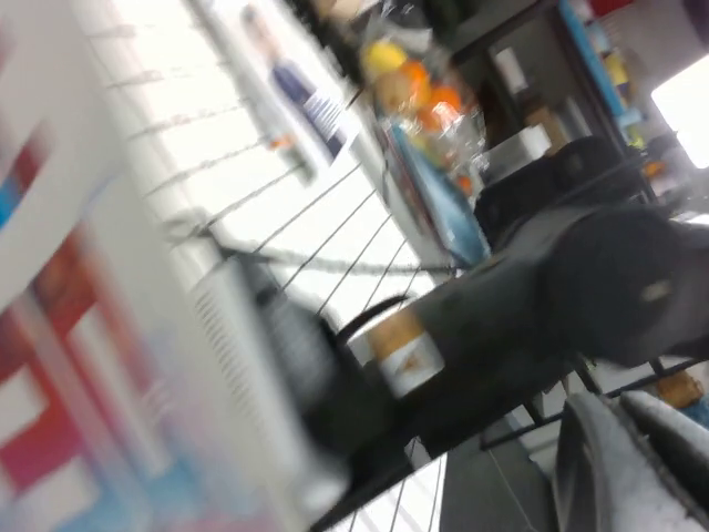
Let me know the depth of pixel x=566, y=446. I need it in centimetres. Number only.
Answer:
11.0
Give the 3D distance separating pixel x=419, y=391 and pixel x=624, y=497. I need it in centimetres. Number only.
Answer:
18.8
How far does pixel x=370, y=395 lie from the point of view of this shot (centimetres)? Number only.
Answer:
26.8
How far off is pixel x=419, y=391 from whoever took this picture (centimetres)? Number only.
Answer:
26.6
